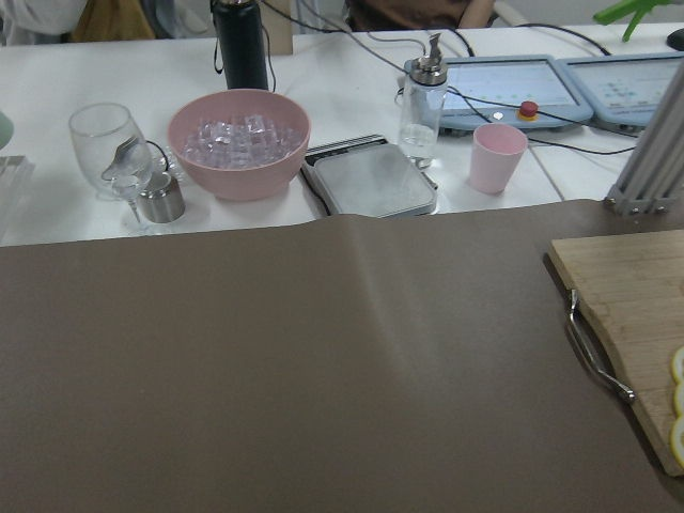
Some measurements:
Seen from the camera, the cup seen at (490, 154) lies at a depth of 0.70 meters.
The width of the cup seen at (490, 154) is 0.07 meters.
